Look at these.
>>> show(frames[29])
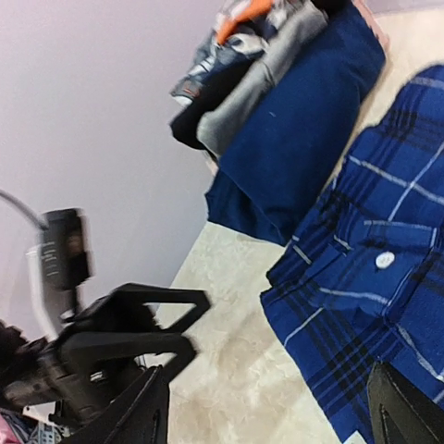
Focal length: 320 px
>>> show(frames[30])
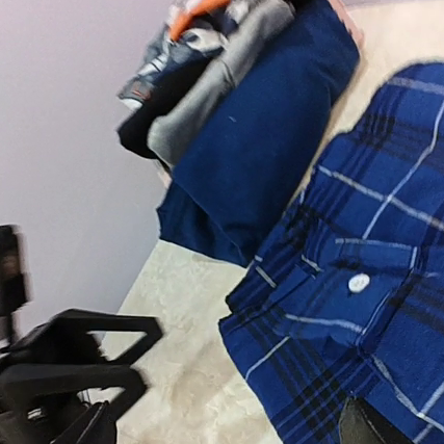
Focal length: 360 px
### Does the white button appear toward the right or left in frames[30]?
Right.

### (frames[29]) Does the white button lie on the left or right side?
Right.

